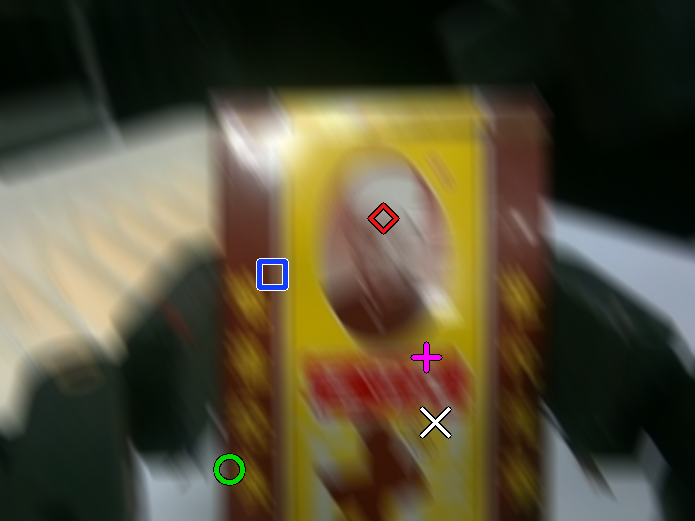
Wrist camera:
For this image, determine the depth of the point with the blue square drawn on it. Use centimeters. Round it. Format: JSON {"result_cm": 8}
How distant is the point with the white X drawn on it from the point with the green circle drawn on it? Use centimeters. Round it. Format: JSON {"result_cm": 4}
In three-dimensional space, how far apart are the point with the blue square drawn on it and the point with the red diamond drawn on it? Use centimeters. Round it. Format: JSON {"result_cm": 2}
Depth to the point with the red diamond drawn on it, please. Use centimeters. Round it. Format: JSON {"result_cm": 8}
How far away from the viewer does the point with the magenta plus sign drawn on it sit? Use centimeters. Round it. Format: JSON {"result_cm": 8}
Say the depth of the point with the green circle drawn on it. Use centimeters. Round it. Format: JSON {"result_cm": 8}
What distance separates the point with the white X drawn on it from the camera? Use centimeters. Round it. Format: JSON {"result_cm": 8}
